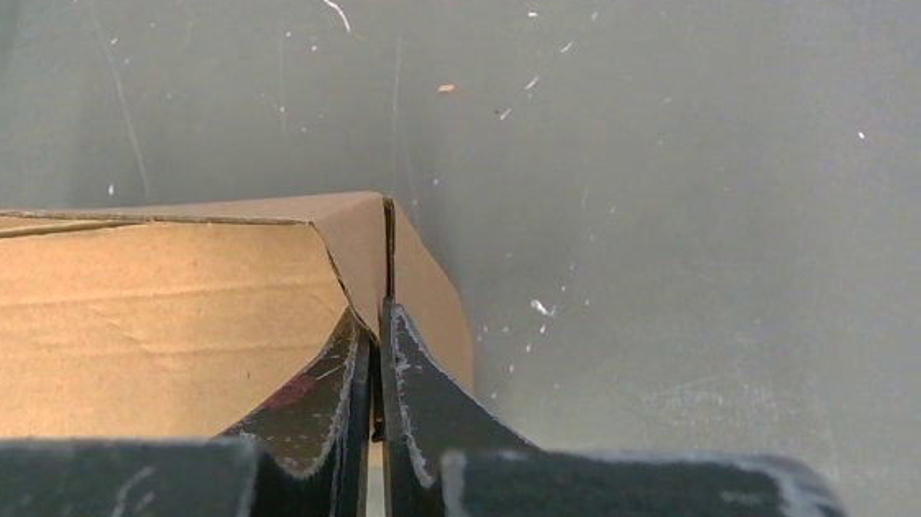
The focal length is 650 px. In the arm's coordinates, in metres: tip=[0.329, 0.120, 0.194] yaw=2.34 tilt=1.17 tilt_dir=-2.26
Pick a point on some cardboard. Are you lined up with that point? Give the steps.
Cardboard: pixel (153, 322)
Going straight down, the gripper lands at: (482, 369)
Gap right in the image ≈ -0.079 m
Gap up in the image ≈ 0.005 m
Image right, in the arm's axes = (cos(yaw), sin(yaw)) = (cos(2.34), sin(2.34)) = (-0.696, 0.718)
Image up, in the arm's axes = (-sin(yaw), cos(yaw)) = (-0.718, -0.696)
Move = gap right × image right + gap up × image up = -0.079 × (-0.696, 0.718) + 0.005 × (-0.718, -0.696) = (0.051, -0.060) m
Goal = tip + move = (0.329, 0.120) + (0.051, -0.060) = (0.380, 0.060) m
Length of the move = √(0.051² + (-0.060)²) = 0.079 m
Lined up (within 0.02 m)? 0.079 ≥ 0.02, so no
